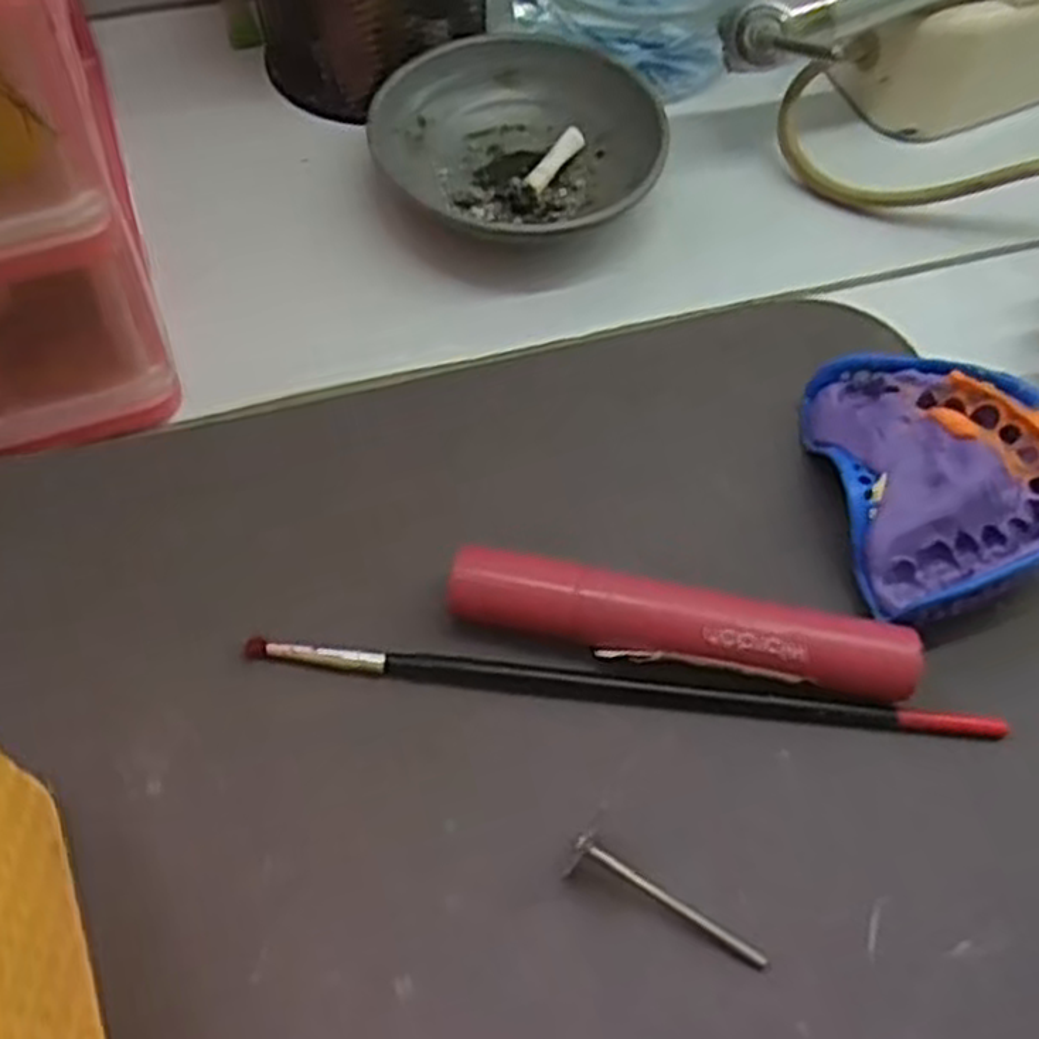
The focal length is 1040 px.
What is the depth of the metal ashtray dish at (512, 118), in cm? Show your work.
Edges: (366, 136), (669, 136)
True size across the view ≈ 9.6 cm
Apparent size = 669 − 366 = 303 px
Depth = focal length × true size ÷ apparent size = 1040 × 9.6 ÷ 303 = 33.0 cm
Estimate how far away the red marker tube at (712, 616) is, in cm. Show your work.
Edges: (449, 578), (923, 671)
True size across the view ≈ 11.1 cm
Apparent size = √((923 − 449)² + (671 − 578)²) = 483 px
Depth = focal length × true size ÷ apparent size = 1040 × 11.1 ÷ 483 = 23.9 cm
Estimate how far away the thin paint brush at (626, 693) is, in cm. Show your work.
Edges: (243, 648), (1009, 728)
True size across the view ≈ 17.6 cm
Apparent size = √((1009 − 243)² + (728 − 648)²) = 770 px
Depth = focal length × true size ÷ apparent size = 1040 × 17.6 ÷ 770 = 23.8 cm
